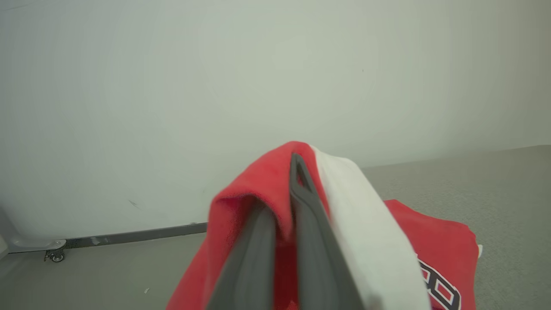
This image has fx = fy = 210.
The range from the camera to the spot at pixel (63, 272) is 70.2cm.
The additional distance from the camera to the spot at pixel (393, 124), beyond the spot at pixel (154, 296), is 13.9cm.
The real-world distance between the spot at pixel (367, 61) and the spot at pixel (393, 124) is approximately 24.6cm.
